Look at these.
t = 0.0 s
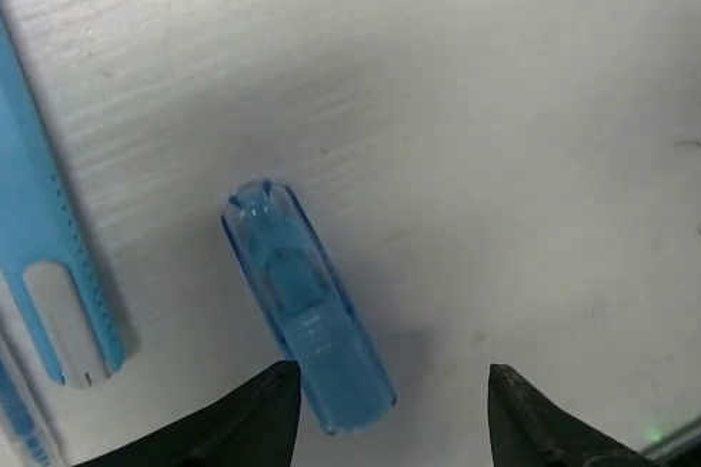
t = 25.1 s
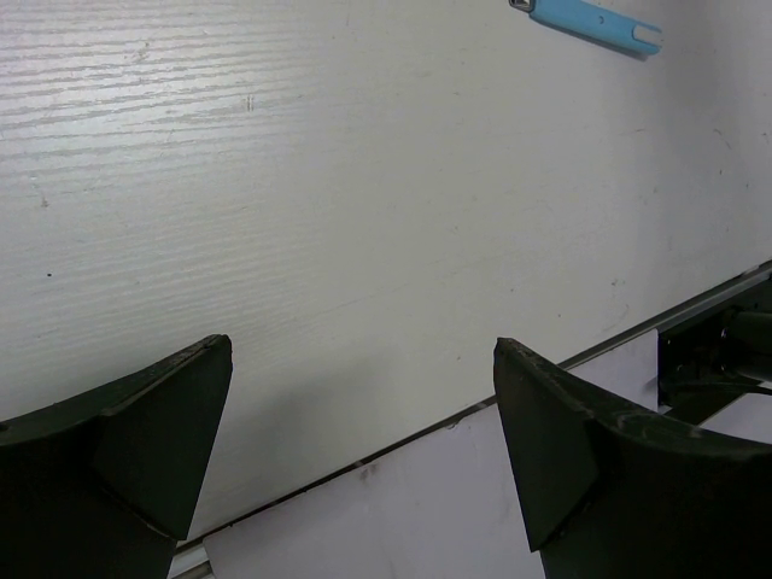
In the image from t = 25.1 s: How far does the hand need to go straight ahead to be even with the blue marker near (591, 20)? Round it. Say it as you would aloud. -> twenty-six centimetres
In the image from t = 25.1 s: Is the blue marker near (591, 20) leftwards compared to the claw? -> no
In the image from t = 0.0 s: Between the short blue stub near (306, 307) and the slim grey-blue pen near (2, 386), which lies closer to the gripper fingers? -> the short blue stub
